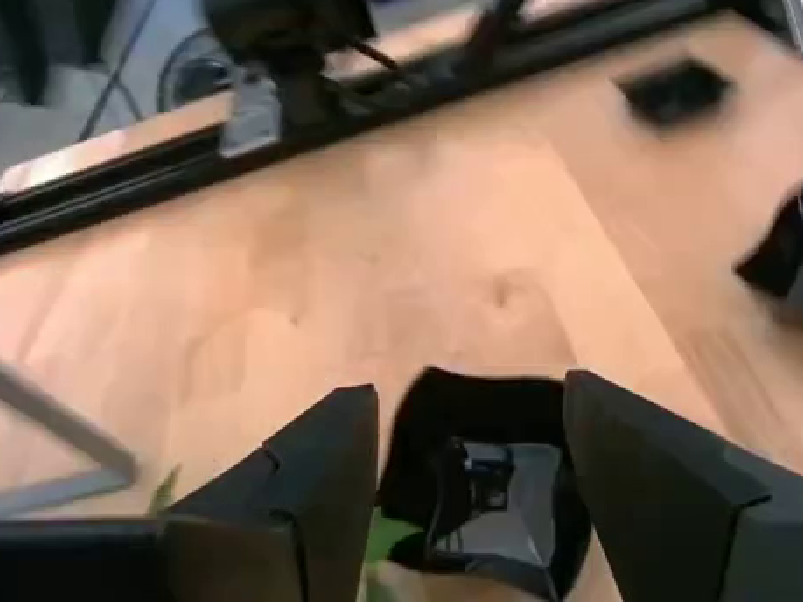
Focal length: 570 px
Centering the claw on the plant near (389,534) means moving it 0.021 m to the left and 0.131 m down.
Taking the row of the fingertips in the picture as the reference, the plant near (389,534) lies below it.
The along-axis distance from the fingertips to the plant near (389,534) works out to 0.102 m.
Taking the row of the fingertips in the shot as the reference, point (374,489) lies below it.
